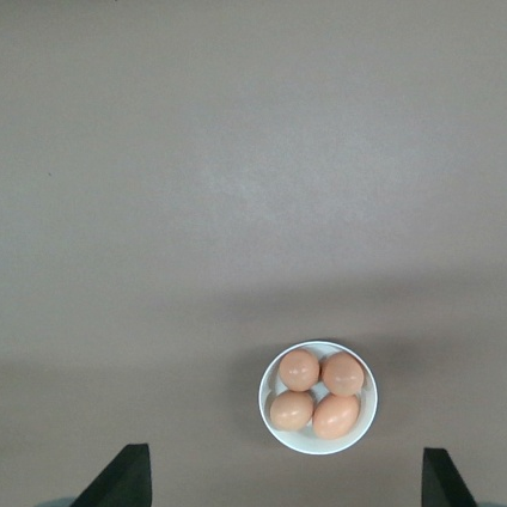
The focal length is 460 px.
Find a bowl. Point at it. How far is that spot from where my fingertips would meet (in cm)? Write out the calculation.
Where the fingertips would meet: at (290, 457), depth ~ 16.4 cm
Bowl: at (303, 441), depth ~ 48.3 cm
Ahead = object depth - fingertip depth = 48.3 - 16.4 = 31.9 cm
Right of the fingertips ~ -0.8 cm
Down from the fingertips ~ 10.0 cm
Total distance = sqrt(ahead**2 + right**2 + down**2) = sqrt(31.9**2 + (-0.8)**2 + 10.0**2) = 33.4 cm
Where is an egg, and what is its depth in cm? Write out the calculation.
Location: (335, 417)
Edges: (314, 415), (357, 419)
Size in the image = sqrt((357 - 314)**2 + (419 - 415)**2) = 43 px
Physical size ~ 4.4 cm
Distance from the camera = focal length * physical size / size in the image = 460 * 4.4 / 43 = 47.1 cm
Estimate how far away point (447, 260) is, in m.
0.49
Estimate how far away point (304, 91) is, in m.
0.47
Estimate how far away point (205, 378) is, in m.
0.51
